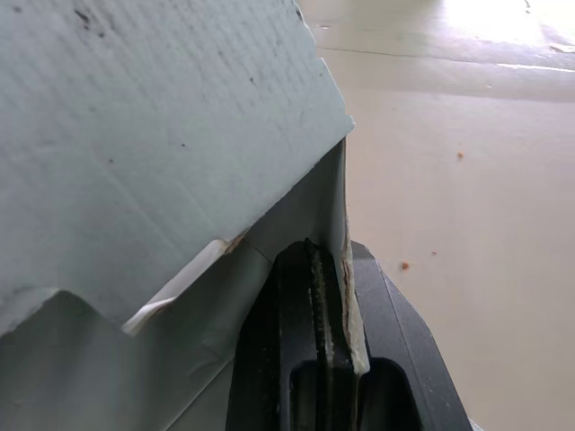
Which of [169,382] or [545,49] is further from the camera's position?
[545,49]

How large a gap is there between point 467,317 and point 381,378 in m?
0.069

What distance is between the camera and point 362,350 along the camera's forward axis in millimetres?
58

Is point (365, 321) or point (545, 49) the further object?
point (545, 49)

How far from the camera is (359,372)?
0.184 feet

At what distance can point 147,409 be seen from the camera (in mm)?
85

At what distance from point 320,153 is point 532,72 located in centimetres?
20.5

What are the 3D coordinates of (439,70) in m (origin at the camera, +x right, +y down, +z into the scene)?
(0.085, -0.081, 0.196)

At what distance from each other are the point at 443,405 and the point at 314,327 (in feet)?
0.075

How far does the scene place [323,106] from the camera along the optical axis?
64 mm

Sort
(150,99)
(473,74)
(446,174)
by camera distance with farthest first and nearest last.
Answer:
(473,74) > (446,174) > (150,99)

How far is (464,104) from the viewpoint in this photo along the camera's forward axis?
0.594 feet

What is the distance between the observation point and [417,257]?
0.126 metres

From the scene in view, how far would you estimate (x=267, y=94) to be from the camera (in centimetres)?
5.7

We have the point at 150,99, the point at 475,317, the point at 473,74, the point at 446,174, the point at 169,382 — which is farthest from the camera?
the point at 473,74

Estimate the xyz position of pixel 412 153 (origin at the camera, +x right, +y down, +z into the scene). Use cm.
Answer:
(5.6, -2.8, 15.7)

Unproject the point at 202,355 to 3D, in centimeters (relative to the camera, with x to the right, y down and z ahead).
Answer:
(-2.1, 3.5, 8.8)

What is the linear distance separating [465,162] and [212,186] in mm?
136

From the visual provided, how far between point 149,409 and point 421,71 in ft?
0.652

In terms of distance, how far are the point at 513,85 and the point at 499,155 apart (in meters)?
0.061

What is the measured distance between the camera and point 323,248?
0.083 m

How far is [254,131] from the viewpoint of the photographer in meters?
0.057

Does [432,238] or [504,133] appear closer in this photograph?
[432,238]
